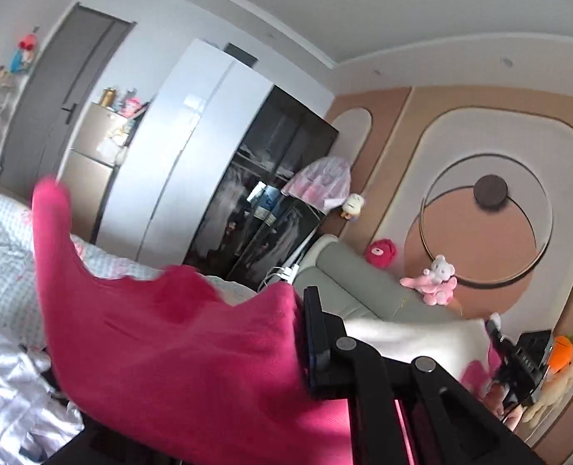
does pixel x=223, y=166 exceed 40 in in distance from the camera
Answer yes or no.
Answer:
yes
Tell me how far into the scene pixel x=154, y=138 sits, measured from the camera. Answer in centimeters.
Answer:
It's 165.9 cm away.
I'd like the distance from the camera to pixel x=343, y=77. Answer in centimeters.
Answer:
It's about 212.1 cm away.
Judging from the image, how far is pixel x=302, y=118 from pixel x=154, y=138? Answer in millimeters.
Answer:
Roughly 1270 mm.
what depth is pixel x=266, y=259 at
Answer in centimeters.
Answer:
About 230.9 cm from the camera.
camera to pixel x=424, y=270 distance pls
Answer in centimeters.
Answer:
It's 112.8 cm away.
